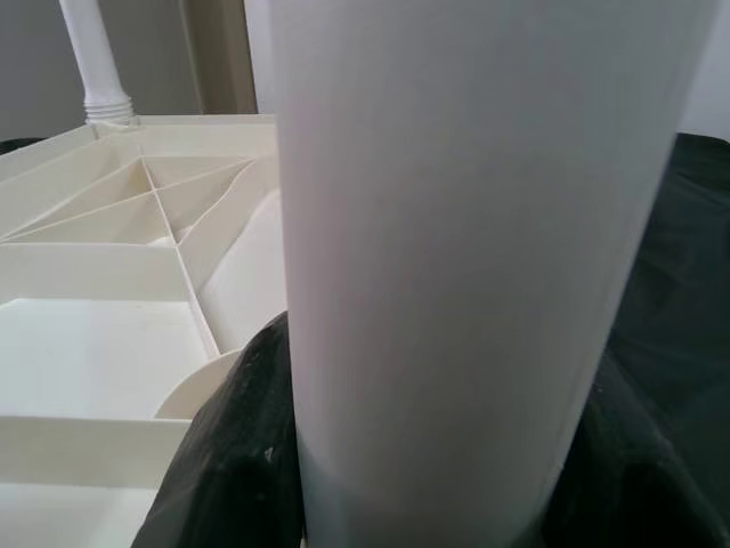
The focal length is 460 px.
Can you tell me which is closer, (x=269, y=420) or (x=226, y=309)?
(x=269, y=420)

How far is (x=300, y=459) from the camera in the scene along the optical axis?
6.1cm

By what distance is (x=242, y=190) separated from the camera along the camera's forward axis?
14.47 inches

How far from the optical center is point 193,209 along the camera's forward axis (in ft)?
1.130

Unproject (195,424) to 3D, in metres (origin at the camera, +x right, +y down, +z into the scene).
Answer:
(-0.023, 0.021, 0.062)

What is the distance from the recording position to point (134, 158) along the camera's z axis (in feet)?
1.483

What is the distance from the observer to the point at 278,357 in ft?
0.223

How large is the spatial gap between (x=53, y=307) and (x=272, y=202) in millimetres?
172

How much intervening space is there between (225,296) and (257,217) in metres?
0.115

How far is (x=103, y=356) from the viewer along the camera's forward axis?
215 millimetres

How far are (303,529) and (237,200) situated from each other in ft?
1.035

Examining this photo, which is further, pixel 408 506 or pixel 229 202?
pixel 229 202

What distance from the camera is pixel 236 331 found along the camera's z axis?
0.212 metres

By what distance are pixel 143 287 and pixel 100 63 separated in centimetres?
37.2

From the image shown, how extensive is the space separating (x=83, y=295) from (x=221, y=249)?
0.262 ft

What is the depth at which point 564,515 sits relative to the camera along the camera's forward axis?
0.194 feet

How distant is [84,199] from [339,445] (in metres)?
0.375

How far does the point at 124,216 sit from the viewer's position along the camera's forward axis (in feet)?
1.033

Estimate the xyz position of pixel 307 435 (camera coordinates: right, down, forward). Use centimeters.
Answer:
(-0.7, 2.1, 5.8)

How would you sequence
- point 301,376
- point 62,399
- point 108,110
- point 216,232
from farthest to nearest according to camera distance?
1. point 108,110
2. point 216,232
3. point 62,399
4. point 301,376

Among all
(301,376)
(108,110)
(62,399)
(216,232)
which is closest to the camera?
(301,376)

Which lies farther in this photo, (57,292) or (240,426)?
(57,292)

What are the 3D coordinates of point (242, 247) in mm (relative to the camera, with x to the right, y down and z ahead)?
(-78, -14, 299)
